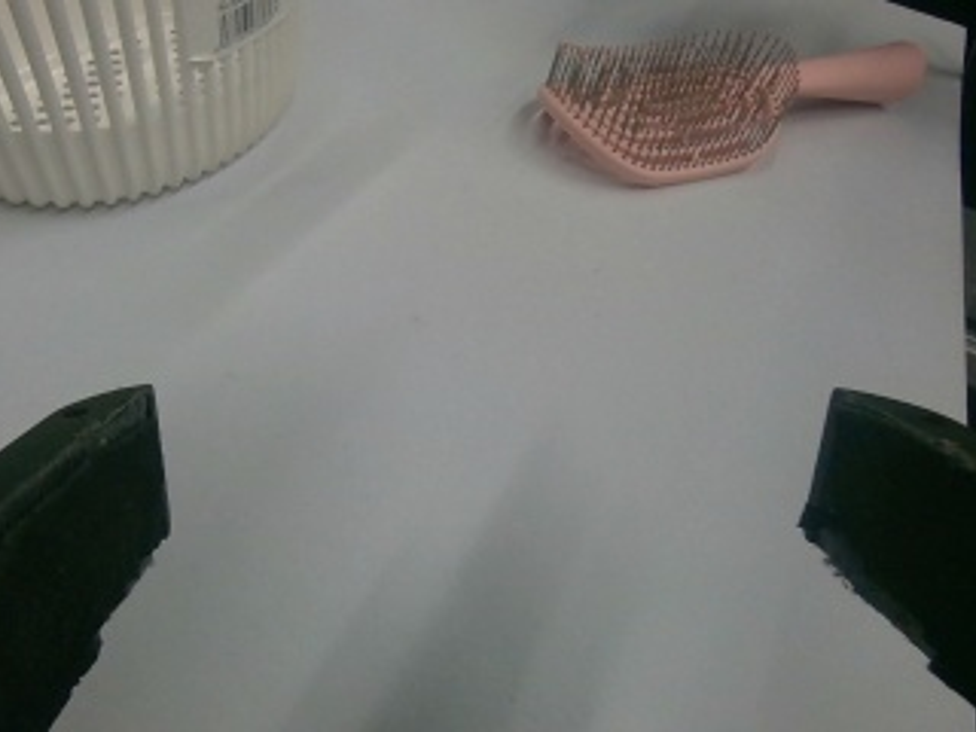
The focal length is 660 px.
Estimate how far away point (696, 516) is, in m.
0.181
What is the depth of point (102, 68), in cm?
18.3
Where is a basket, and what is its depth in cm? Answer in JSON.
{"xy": [62, 102], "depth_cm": 18.6}
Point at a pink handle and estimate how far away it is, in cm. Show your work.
Position in the image: (873, 74)
Edges: (861, 50), (861, 99)
Size in the image = 99 − 50 = 49 px
Real size ≈ 2.3 cm
Distance from the camera = focal length × real size ÷ size in the image = 660 × 2.3 ÷ 49 = 31.0 cm
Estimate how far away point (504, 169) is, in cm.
27.2
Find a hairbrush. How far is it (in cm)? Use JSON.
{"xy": [672, 105], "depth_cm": 30.1}
